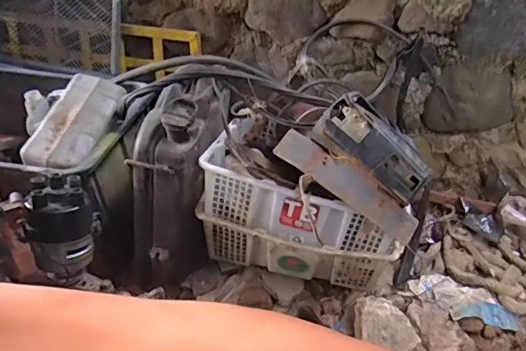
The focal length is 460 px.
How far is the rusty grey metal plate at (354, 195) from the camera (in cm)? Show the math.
Edge pixels: (284, 137), (415, 231)
True size ≈ 34.5 cm
Apparent size = √((415 − 284)² + (231 − 137)²) = 161 px
Depth = focal length × true size / apparent size = 460 × 34.5 / 161 = 98.6 cm
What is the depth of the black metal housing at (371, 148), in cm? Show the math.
Edge pixels: (327, 109), (427, 184)
True size ≈ 27.5 cm
Apparent size = √((427 − 327)² + (184 − 109)²) = 125 px
Depth = focal length × true size / apparent size = 460 × 27.5 / 125 = 101.2 cm
